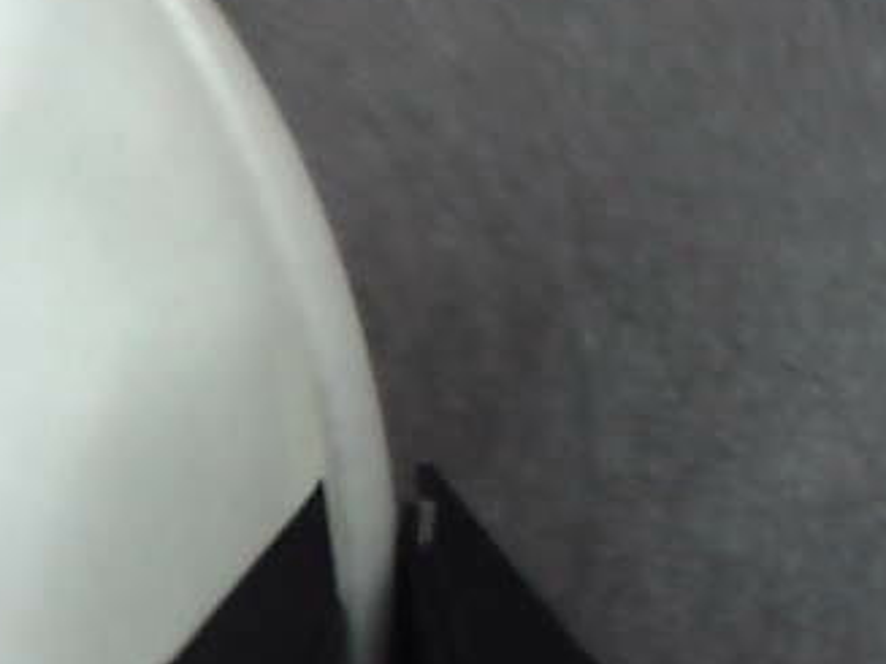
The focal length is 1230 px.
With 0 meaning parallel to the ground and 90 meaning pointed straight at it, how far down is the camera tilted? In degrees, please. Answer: About 72°.
